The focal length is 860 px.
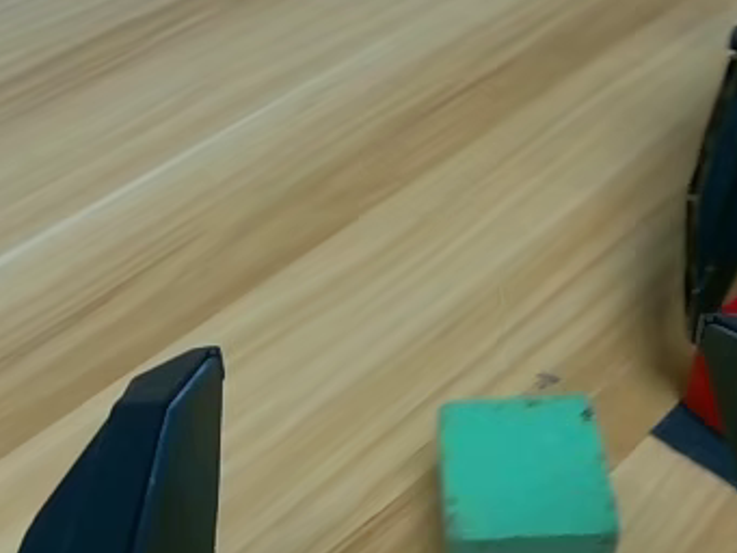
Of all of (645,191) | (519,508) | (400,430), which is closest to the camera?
(519,508)

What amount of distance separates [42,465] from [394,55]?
0.246 m

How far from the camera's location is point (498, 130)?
366mm

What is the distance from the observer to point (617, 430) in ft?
0.845

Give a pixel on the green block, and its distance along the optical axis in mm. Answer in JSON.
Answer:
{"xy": [526, 497], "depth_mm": 203}

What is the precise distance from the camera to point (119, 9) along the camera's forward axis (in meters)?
0.433

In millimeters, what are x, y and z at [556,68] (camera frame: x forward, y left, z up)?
(395, -85, 95)

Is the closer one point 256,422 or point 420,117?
point 256,422

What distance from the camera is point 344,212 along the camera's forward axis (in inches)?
13.08

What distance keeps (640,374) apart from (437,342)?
6.6cm

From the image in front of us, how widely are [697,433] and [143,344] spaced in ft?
0.592

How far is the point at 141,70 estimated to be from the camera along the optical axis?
1.310 feet

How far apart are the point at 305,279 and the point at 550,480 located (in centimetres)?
13.2

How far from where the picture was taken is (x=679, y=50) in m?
0.399

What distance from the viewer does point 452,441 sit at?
215 mm

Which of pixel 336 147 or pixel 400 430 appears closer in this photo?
pixel 400 430

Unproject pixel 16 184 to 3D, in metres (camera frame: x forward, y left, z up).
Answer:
(0.344, 0.142, 0.037)

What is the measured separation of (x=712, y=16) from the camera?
0.414m
